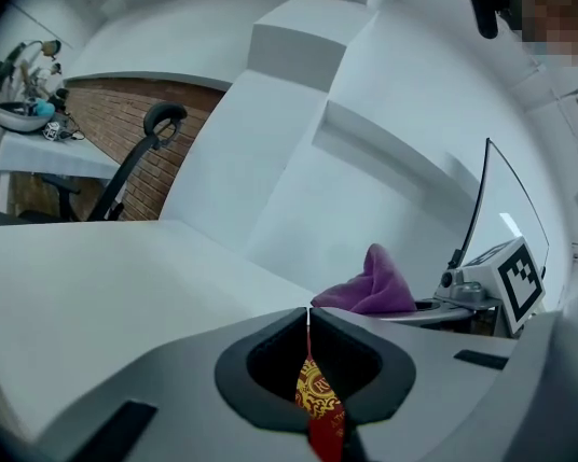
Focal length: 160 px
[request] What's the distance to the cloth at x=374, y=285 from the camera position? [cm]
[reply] Approx. 13.3 centimetres
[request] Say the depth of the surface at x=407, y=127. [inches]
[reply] Approx. 20.7 inches
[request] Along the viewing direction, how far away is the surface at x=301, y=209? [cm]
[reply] Approx. 74.1 centimetres
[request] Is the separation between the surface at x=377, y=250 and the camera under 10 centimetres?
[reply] No
